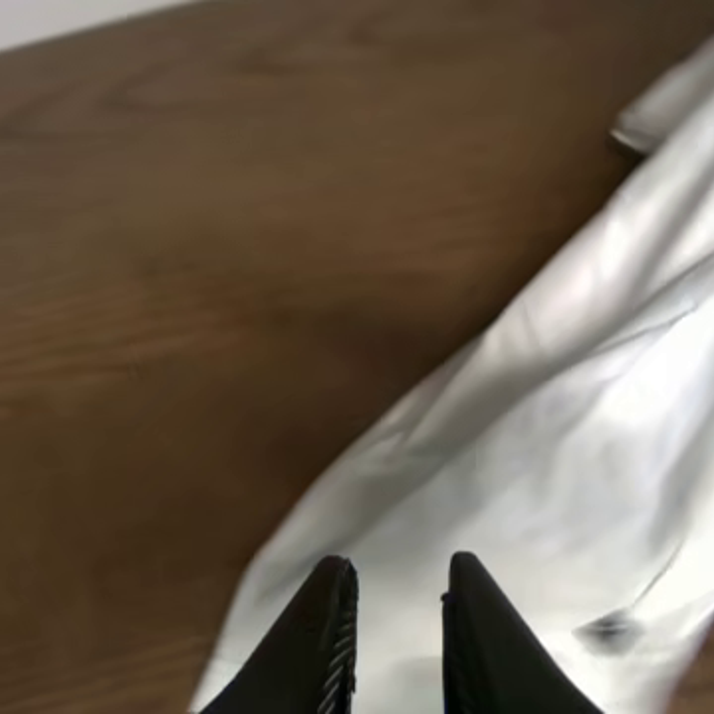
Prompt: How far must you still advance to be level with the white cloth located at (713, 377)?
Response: 24.8 cm

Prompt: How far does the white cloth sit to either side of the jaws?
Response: 18.3 cm right

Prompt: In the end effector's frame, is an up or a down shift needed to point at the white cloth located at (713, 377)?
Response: down

